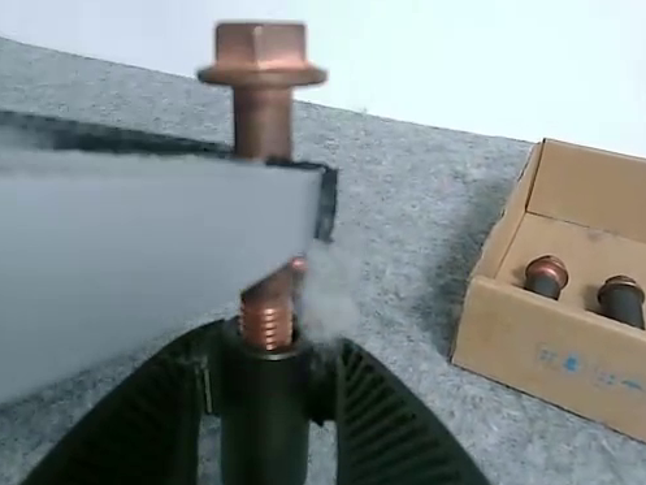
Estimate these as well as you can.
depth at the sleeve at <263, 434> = 104 mm
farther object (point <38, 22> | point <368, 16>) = point <38, 22>
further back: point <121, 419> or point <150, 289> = point <121, 419>
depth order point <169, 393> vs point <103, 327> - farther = point <169, 393>
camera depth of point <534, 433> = 240 mm
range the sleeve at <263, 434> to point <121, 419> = 26 mm
